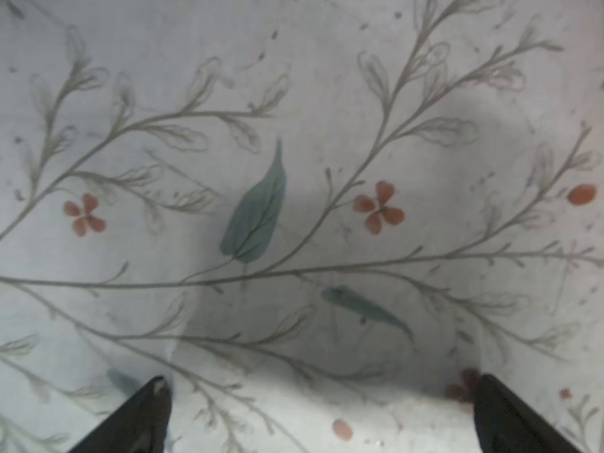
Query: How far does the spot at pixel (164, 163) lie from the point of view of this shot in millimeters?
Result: 91 mm
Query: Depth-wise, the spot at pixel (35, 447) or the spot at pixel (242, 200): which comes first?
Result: the spot at pixel (242, 200)
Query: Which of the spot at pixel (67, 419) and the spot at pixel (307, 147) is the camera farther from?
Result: the spot at pixel (67, 419)
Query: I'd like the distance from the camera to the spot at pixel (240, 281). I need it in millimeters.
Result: 94 mm
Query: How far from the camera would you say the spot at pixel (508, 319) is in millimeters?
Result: 90 mm
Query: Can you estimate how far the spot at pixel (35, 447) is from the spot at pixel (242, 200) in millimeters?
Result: 107 mm
